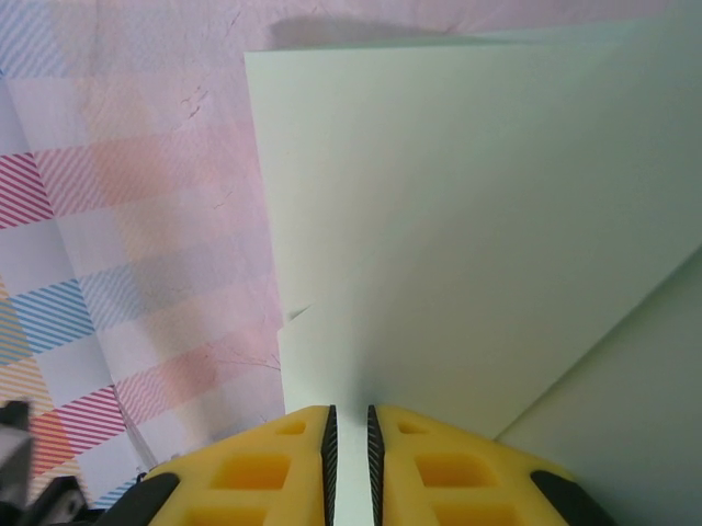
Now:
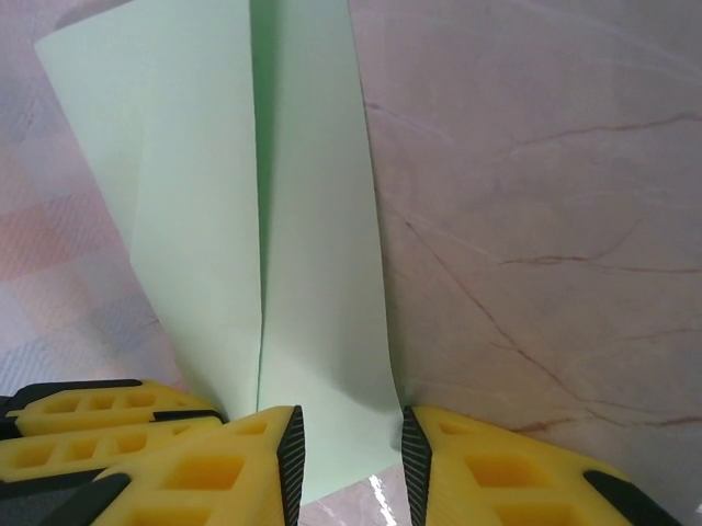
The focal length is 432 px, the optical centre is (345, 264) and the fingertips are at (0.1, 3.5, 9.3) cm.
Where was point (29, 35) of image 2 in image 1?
[224, 24]
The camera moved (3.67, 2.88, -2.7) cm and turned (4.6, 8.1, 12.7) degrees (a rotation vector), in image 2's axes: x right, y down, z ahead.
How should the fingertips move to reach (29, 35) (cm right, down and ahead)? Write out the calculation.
In image 1: (224, 24)
Lens distortion: small
With the camera's turn undone = (224, 24) rotated by (-4.6, -8.1, -12.7) degrees = (113, 94)
Disparity in x = 113 - 29 = 84 px
Pixels from centre = 113 - 345 = -232 px
Depth = (focal length * move right - pixels from centre * move ahead) / disparity = (432 * 3.67 - (-232) * (-2.7)) / 84 = (1585.44 - 626.4) / 84 = 959.04 / 84 = 11.4 cm
Right of the camera = (x - centre x) * depth / focal length = (29 - 345) * 11.4 / 432 = -8.3 cm
Down from the camera = (y - centre y) * depth / focal length = (35 - 264) * 11.4 / 432 = -6.0 cm
Offset = (right, down, depth) - fingertips = (-8.3, -6.0, 11.4) - (0.1, 3.5, 9.3) = (-8.4, -9.5, 2.1) cm
Would closing now pinch that exact spot? no
